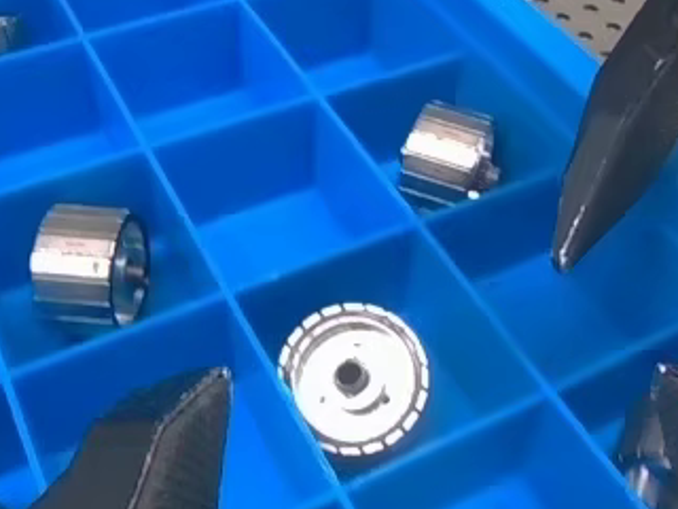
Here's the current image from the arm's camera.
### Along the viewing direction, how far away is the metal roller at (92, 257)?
Looks like 20 cm.

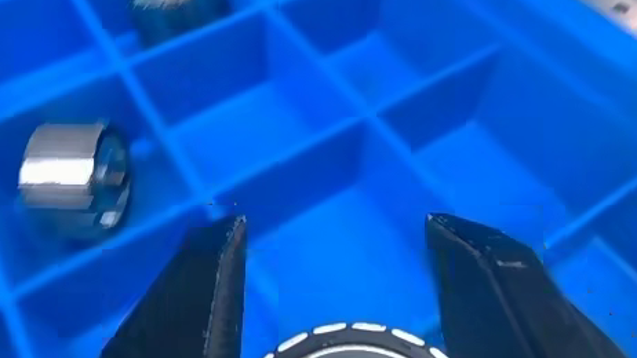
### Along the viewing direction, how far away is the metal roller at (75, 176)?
Looks like 15 cm.

